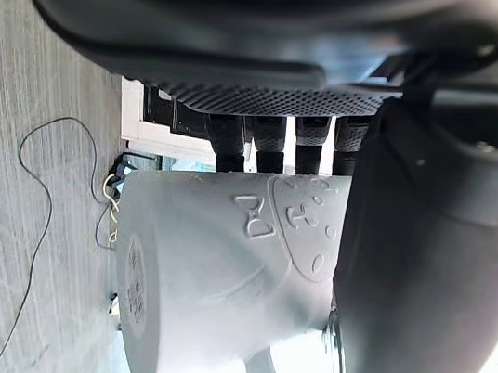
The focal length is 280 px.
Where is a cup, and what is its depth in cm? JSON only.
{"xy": [223, 274], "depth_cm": 7.5}
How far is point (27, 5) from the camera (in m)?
0.847
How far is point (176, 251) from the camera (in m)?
0.071
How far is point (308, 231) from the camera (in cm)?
9.5
